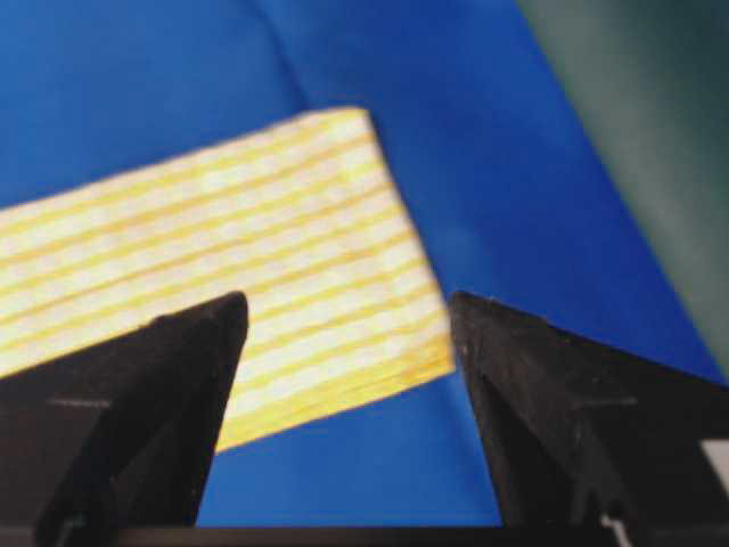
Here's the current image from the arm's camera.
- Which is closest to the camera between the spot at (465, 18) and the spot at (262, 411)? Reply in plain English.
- Of the spot at (465, 18) and the spot at (262, 411), nearest the camera position is the spot at (262, 411).
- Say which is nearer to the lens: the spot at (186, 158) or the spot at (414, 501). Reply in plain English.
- In this photo, of the spot at (186, 158) and the spot at (414, 501), the one closer to the camera is the spot at (414, 501).
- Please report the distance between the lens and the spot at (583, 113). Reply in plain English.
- The image puts the spot at (583, 113) at a depth of 374 mm.
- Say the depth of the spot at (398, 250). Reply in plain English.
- Along the camera's viewing axis, the spot at (398, 250) is 347 mm out.
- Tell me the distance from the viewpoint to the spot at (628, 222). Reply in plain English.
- The spot at (628, 222) appears at a camera distance of 356 mm.
